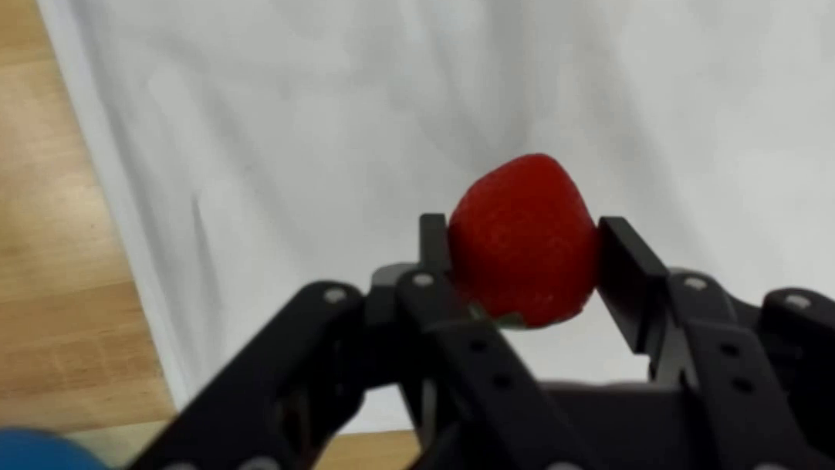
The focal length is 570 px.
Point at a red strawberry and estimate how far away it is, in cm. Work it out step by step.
Pixel: (525, 238)
Endpoints: (473, 185), (556, 324)
Apparent size = sqrt((556 - 473)**2 + (324 - 185)**2) = 162 px
True size ~ 4.6 cm
Distance from the camera = focal length * true size / apparent size = 570 * 4.6 / 162 = 16.2 cm
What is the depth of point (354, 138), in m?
0.215
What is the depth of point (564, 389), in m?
0.093
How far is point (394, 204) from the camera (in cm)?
22.5
